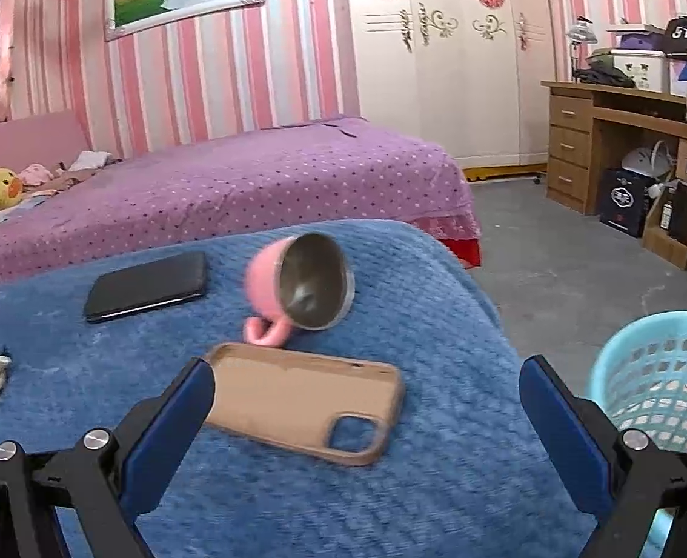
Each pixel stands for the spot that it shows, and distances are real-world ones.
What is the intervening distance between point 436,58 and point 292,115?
118.1 centimetres

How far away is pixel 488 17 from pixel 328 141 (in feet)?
5.837

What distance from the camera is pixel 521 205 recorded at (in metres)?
1.983

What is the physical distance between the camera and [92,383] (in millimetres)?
262

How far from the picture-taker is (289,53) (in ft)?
8.082

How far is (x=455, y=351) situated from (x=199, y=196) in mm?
896

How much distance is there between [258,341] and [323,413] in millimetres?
86

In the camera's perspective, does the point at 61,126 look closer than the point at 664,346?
No

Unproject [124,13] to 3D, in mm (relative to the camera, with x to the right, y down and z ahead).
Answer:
(-1780, -2043, 2009)

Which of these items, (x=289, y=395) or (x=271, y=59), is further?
(x=271, y=59)

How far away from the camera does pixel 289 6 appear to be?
2.279 meters

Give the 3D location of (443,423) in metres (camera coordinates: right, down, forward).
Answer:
(0.058, 0.086, 0.204)

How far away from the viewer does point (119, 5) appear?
1965 mm

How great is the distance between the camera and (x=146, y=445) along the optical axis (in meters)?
0.069

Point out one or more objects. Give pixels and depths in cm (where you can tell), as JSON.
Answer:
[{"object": "tan phone case", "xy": [304, 402], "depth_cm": 23.2}, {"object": "light-blue mesh basket", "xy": [685, 351]}, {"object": "black phone", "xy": [146, 286], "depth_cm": 37.1}, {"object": "tipped pink cup", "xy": [304, 286], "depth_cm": 34.2}, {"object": "purple bed", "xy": [219, 186], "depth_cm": 98.6}, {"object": "wardrobe", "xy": [438, 28], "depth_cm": 199.6}]

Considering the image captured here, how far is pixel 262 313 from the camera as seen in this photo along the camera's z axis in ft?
0.982

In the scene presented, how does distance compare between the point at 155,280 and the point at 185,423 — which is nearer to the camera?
the point at 185,423

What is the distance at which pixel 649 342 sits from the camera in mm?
242
